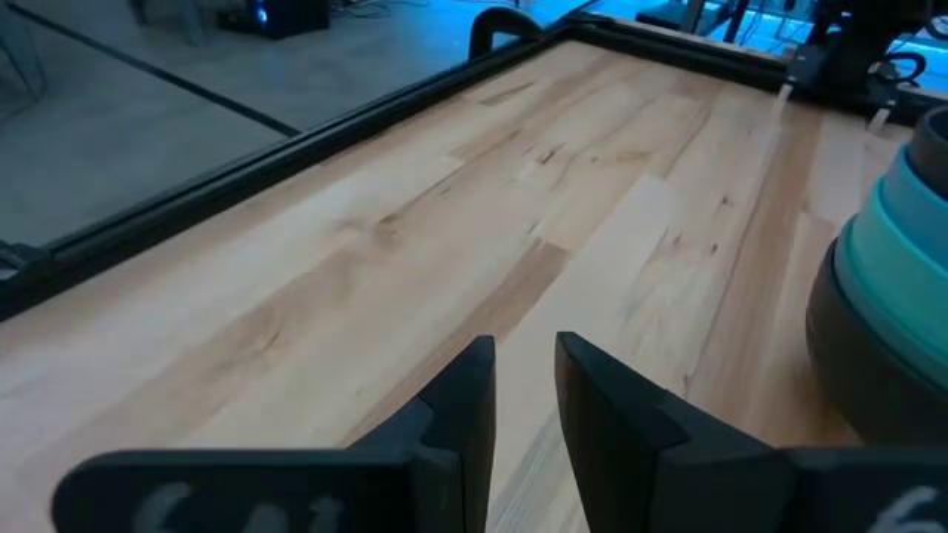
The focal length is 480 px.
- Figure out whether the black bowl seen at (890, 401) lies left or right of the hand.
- Right
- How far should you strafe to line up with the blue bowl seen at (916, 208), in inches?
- 6.5 inches to the right
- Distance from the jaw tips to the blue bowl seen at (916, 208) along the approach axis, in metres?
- Approximately 0.093 metres
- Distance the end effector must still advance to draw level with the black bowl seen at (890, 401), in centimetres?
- Approximately 7.7 centimetres
